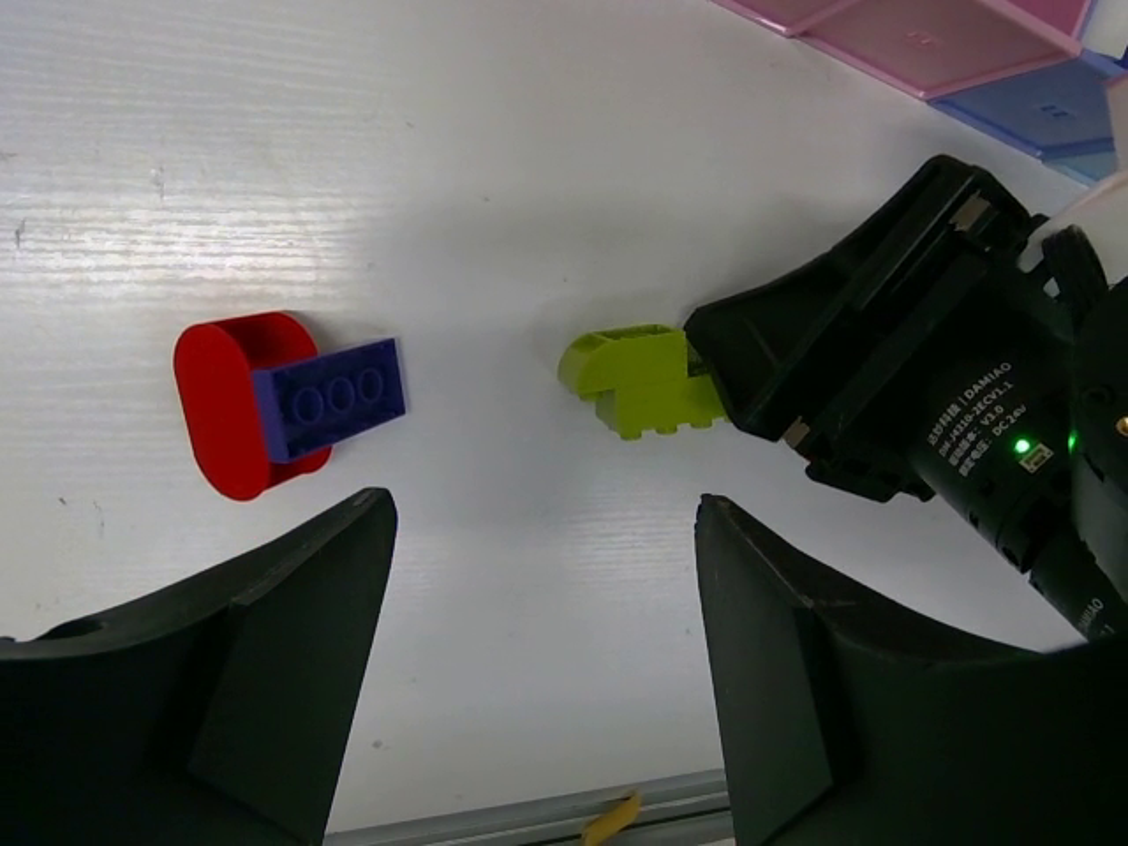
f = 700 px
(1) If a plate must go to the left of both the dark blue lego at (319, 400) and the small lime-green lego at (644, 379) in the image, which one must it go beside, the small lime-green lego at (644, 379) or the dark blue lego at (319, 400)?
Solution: The dark blue lego.
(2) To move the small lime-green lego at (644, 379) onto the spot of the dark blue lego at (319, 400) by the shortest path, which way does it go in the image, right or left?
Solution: Left.
